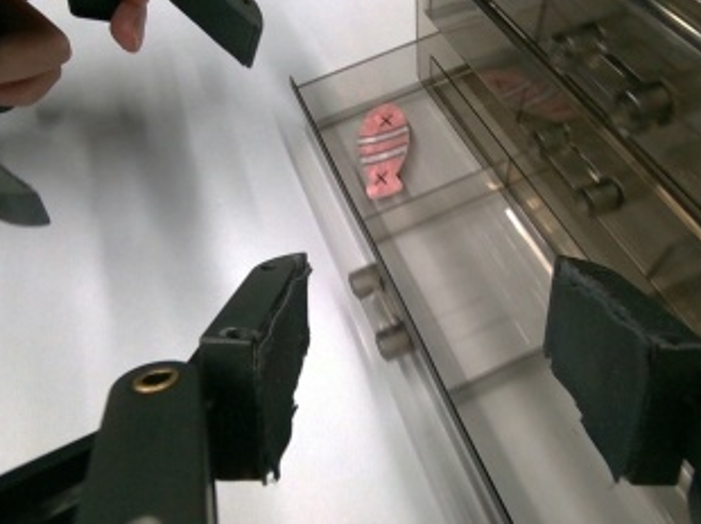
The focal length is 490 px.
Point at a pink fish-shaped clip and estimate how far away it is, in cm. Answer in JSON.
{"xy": [385, 129], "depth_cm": 22.9}
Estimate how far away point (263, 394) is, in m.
0.068
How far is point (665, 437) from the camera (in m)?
0.069
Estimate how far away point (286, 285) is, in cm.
8.3
